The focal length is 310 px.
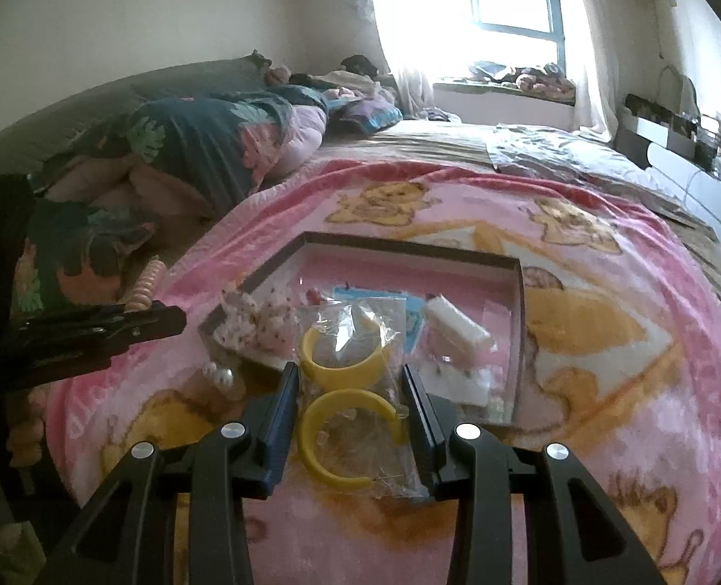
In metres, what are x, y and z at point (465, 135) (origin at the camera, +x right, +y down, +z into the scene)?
(0.458, -0.681, 1.162)

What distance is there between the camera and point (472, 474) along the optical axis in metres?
0.061

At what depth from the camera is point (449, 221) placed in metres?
0.499

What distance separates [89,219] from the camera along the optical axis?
443 mm

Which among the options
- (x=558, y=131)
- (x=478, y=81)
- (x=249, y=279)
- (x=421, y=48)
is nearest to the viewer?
(x=249, y=279)

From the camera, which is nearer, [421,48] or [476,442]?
[476,442]

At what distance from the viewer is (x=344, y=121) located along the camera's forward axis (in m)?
1.186

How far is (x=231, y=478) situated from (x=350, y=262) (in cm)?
37.6

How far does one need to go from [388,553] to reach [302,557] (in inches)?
2.20

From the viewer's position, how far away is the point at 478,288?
353 millimetres

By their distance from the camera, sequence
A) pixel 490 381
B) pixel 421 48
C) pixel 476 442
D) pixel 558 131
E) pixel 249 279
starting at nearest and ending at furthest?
1. pixel 476 442
2. pixel 490 381
3. pixel 249 279
4. pixel 558 131
5. pixel 421 48

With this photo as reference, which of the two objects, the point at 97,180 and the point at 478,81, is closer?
the point at 97,180

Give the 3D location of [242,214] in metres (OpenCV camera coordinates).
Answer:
(-0.237, -0.159, 0.579)

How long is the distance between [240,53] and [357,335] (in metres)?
2.470

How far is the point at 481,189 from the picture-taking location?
0.607 metres

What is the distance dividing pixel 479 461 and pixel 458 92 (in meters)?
2.954

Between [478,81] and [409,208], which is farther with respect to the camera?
[478,81]

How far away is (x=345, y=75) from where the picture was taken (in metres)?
2.009

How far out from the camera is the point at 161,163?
1.508ft

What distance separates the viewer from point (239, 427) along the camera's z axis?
75 millimetres

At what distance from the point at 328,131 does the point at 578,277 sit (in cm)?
119.8

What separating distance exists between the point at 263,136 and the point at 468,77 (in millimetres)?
2603

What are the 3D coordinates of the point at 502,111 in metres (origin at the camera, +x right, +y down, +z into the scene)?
(1.262, -1.594, 2.171)
